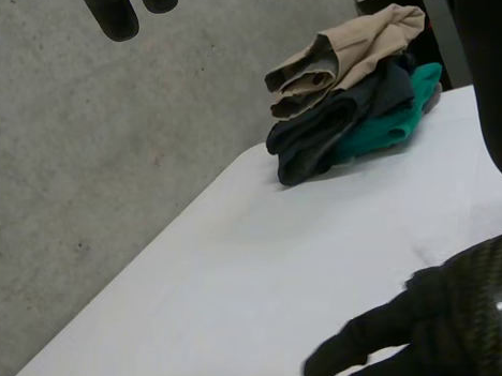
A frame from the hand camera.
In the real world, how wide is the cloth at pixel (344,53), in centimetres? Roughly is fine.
8 cm.

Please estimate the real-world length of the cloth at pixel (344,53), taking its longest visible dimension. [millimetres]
261 mm.

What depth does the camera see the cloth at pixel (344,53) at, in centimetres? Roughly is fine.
56 cm.

